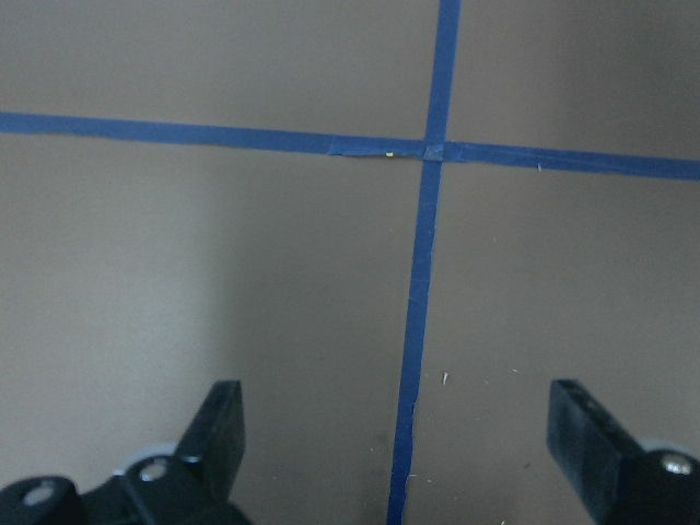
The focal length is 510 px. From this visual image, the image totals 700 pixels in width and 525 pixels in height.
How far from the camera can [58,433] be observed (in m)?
0.262

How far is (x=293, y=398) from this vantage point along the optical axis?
261mm

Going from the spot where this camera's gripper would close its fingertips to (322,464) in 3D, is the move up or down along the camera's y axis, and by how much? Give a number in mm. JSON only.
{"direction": "down", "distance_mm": 66}

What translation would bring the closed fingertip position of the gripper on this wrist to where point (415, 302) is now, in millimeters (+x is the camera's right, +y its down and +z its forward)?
(17, -18, 98)

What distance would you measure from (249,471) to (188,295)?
0.097m

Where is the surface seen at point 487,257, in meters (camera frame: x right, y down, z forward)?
(0.064, -0.002, 0.255)

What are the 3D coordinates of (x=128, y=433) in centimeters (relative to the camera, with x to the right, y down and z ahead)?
(-11.8, 8.9, 26.2)

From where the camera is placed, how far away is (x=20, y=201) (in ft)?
0.821

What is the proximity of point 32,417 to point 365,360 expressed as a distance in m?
0.173

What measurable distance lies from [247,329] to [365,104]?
126mm

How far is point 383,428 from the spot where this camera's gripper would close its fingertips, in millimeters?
114

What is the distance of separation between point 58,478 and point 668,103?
28.4 centimetres

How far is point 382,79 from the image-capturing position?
246 mm

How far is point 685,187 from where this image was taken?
25.3 centimetres

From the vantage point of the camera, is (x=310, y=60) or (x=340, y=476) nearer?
(x=310, y=60)

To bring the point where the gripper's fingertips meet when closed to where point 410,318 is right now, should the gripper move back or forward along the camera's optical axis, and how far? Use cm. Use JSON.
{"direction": "forward", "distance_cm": 9.9}

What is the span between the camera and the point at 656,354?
26.1 cm

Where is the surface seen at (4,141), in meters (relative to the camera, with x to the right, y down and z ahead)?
(-0.172, -0.058, 0.247)

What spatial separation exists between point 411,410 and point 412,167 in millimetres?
123

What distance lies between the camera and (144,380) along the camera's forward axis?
260mm

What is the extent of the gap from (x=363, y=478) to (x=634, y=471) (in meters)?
0.190

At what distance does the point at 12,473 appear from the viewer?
0.865ft

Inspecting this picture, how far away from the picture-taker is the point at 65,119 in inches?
9.69

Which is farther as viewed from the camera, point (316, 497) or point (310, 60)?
point (316, 497)
